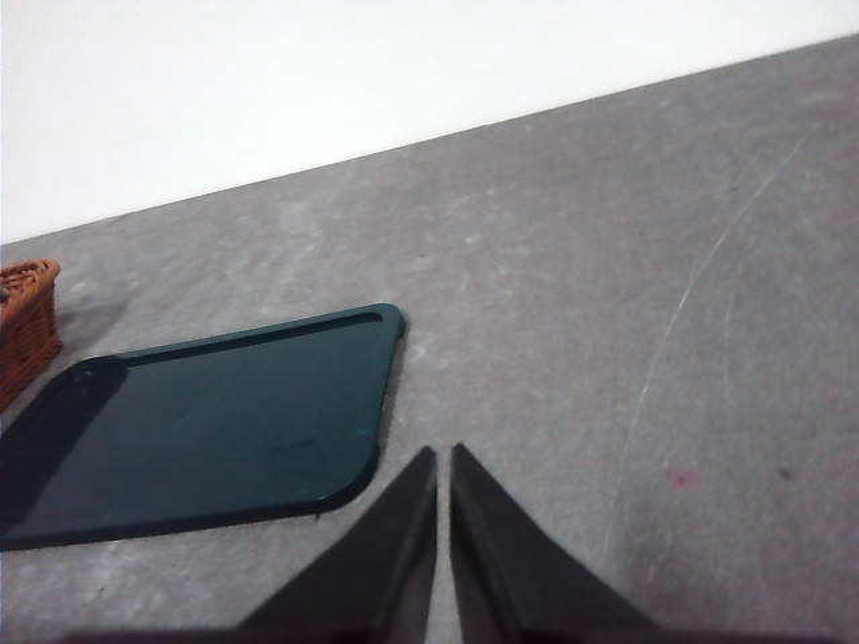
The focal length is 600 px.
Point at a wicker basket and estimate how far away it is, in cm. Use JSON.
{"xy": [28, 325], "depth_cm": 45.7}
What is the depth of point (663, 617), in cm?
20.1
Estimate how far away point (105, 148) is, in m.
0.733
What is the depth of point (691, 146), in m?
0.496
